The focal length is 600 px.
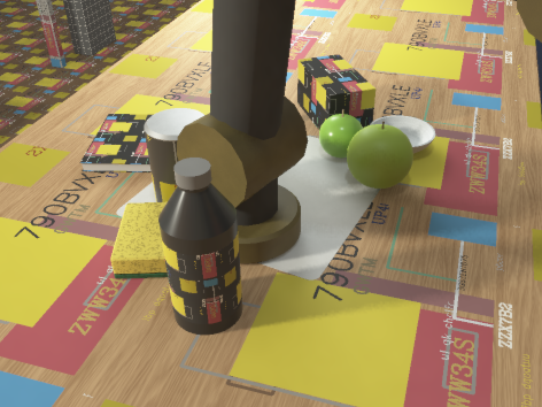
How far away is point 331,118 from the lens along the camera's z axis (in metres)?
0.80

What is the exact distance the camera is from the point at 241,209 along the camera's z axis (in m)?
0.63

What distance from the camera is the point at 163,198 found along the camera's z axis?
705 millimetres

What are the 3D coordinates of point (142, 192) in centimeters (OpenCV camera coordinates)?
(-16.2, -1.4, 76.2)

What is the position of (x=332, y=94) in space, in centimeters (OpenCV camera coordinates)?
(8.4, -14.8, 82.0)

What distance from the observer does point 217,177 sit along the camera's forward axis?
59.7cm

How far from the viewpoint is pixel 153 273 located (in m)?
0.63

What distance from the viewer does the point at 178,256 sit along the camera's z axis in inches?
20.14

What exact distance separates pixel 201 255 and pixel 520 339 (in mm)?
309

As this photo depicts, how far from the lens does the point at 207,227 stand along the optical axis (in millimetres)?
498

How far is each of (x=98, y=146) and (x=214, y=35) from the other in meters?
0.36

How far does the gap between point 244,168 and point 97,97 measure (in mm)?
520

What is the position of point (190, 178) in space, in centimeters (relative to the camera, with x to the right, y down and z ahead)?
(-6.5, -2.0, 48.4)

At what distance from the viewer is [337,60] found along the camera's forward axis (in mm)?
919

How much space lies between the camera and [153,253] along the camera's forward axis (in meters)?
0.62
